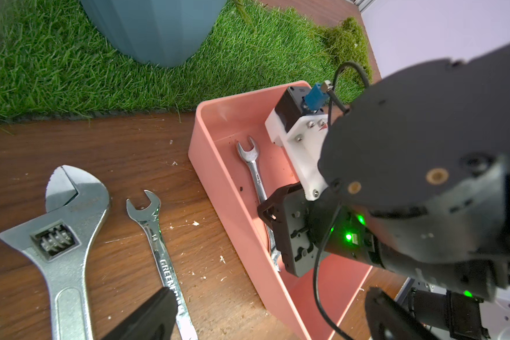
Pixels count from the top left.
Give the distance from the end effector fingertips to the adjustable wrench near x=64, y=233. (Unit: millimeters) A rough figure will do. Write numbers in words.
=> One hundred seventy-four millimetres
